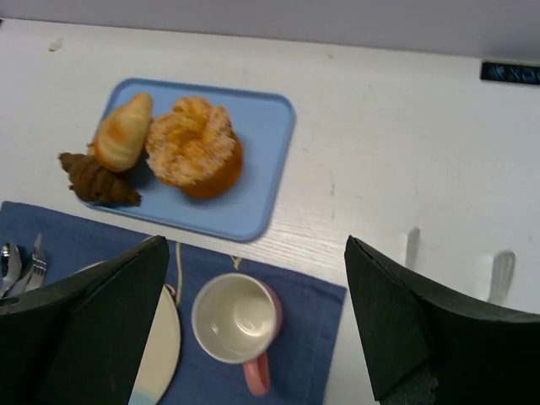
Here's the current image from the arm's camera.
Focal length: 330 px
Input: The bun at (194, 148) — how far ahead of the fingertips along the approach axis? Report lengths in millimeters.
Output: 243 mm.
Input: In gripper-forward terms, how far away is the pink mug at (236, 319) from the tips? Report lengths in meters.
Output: 0.047 m.
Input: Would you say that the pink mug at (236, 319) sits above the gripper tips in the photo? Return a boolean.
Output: False.
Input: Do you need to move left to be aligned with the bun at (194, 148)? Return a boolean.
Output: True
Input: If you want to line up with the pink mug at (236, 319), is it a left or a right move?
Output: Left.
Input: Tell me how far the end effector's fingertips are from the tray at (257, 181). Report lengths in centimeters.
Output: 31.3 cm.
